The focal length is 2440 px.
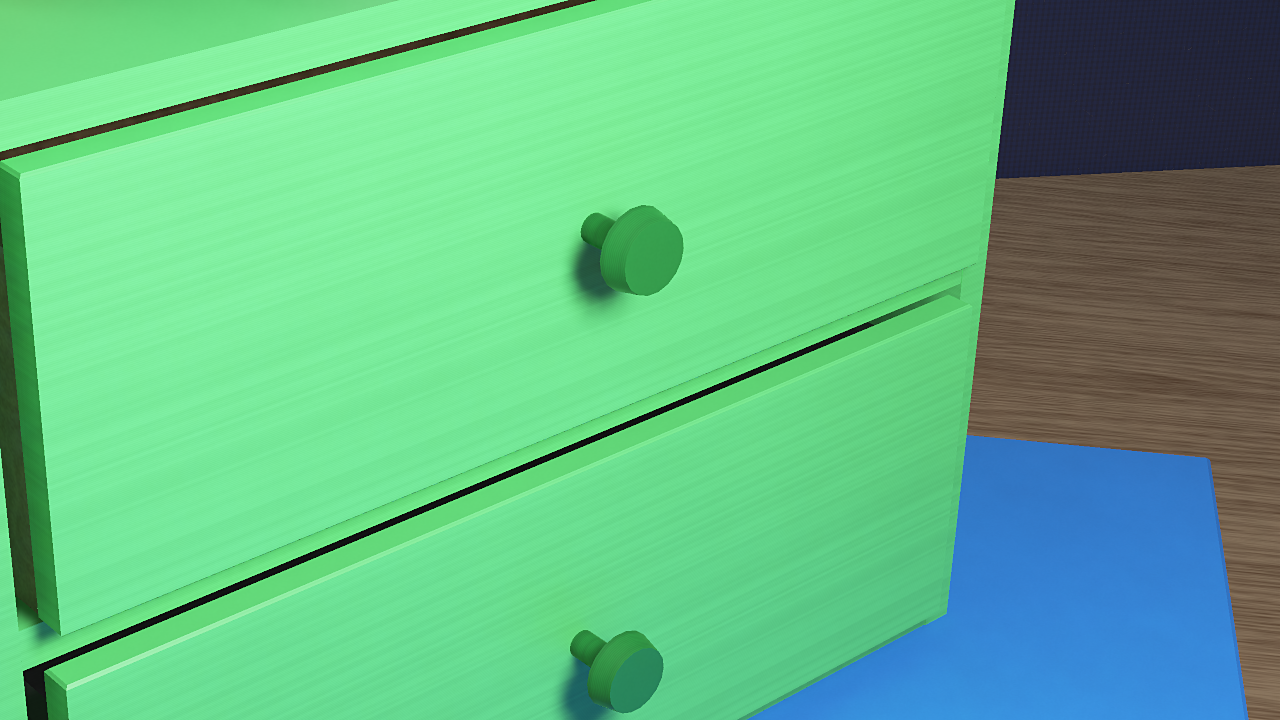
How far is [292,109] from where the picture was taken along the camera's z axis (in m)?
0.651

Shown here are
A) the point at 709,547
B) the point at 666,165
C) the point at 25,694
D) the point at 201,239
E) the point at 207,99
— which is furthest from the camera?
the point at 207,99

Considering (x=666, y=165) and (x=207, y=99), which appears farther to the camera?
(x=207, y=99)

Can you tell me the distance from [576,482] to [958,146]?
19.1cm

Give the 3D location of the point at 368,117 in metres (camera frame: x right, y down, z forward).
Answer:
(-0.075, -0.067, 0.671)

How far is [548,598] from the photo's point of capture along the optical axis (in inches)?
31.49

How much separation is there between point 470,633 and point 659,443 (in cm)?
9.0

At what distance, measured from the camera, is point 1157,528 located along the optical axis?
3.478 ft

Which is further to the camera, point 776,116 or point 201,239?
point 776,116

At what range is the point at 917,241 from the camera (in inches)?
34.09

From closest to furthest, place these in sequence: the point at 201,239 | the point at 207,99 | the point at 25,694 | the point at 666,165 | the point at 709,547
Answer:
the point at 201,239
the point at 25,694
the point at 666,165
the point at 709,547
the point at 207,99

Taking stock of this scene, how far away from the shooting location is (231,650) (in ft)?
2.331

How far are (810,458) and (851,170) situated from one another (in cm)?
11.0

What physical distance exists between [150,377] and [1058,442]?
2.255 meters

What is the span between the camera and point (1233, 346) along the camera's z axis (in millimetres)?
3052

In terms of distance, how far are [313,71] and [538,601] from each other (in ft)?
0.892

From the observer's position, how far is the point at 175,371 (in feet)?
2.157

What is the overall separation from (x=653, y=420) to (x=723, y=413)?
2.5cm

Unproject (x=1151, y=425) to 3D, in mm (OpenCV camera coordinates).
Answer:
(600, 77, 2864)

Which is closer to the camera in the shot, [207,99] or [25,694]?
[25,694]

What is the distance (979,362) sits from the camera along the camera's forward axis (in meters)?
2.990

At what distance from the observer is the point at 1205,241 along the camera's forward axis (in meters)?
3.328

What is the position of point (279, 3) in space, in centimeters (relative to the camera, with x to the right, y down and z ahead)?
(-9.9, -9.8, 67.3)
